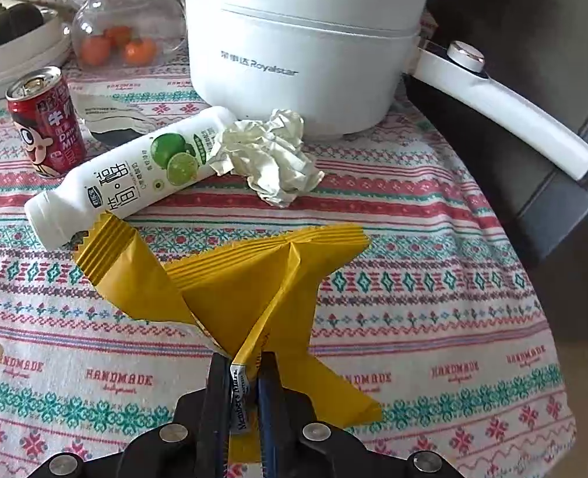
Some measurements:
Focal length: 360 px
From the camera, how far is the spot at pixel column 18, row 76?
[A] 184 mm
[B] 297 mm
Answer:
[B]
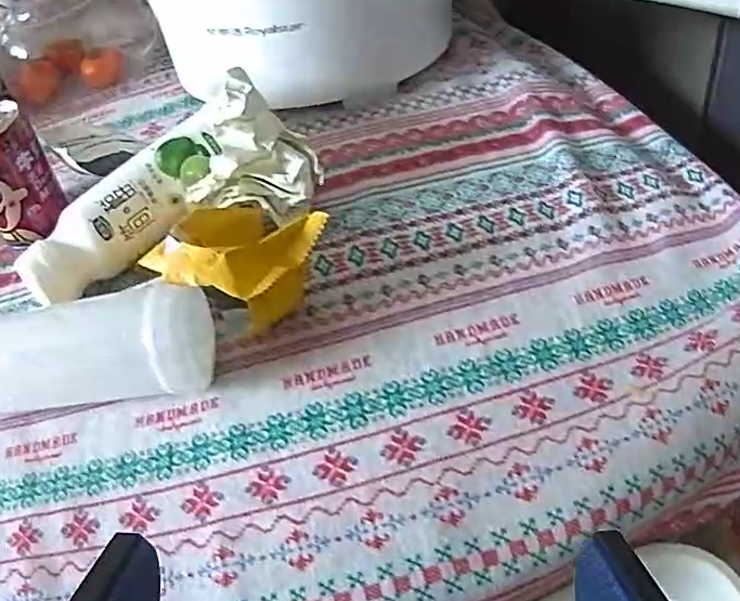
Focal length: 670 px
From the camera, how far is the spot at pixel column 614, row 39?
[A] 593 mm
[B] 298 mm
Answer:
[A]
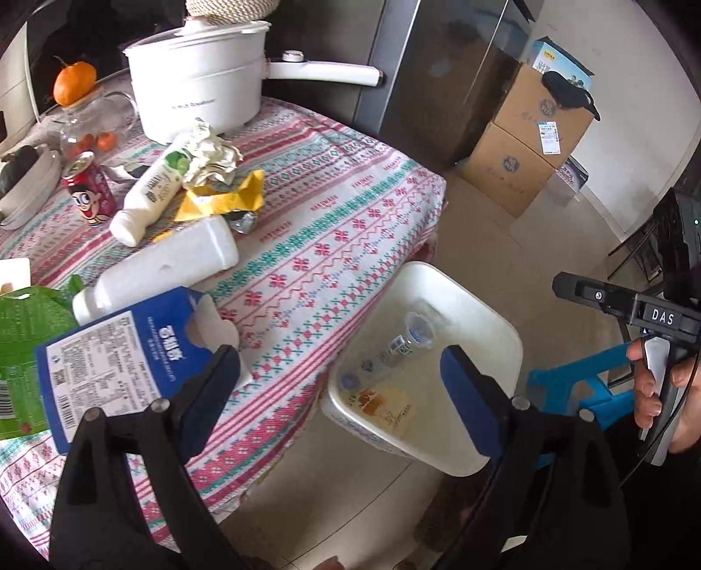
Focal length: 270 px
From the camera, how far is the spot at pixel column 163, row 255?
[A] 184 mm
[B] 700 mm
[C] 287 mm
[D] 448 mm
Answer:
[A]
